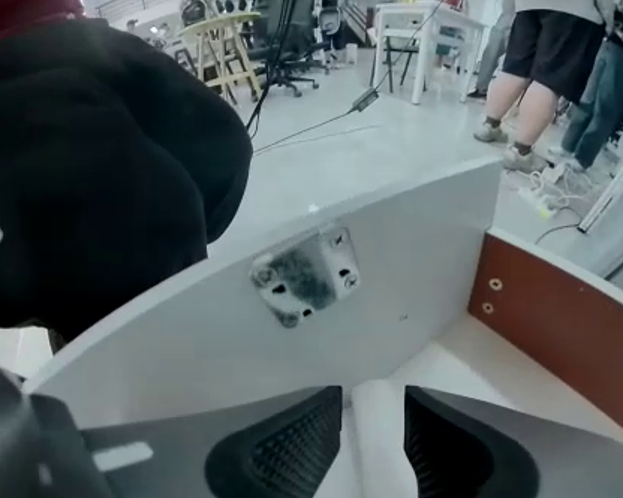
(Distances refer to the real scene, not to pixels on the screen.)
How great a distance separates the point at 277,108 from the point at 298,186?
1.209 m

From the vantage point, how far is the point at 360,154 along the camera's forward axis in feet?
3.161

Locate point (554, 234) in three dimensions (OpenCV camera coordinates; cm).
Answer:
(84.5, -8.9, 51.9)

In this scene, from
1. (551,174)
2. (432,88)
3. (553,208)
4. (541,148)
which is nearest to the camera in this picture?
(553,208)

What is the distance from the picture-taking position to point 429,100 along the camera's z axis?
1646mm

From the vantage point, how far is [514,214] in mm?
605

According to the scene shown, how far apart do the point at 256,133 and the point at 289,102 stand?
0.705m

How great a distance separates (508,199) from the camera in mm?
664

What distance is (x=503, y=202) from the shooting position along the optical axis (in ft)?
2.150

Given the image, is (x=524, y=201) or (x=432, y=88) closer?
(x=524, y=201)

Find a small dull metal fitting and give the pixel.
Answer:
(303, 275)

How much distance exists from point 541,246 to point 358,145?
87.6cm

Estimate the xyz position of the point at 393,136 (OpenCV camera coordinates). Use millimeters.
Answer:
(395, -599, 1089)

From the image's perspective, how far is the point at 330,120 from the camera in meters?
1.328

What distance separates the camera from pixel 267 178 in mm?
914

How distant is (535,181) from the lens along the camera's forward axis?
72.9cm

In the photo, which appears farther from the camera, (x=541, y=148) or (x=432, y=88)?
(x=432, y=88)

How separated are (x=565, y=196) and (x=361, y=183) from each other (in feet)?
3.141
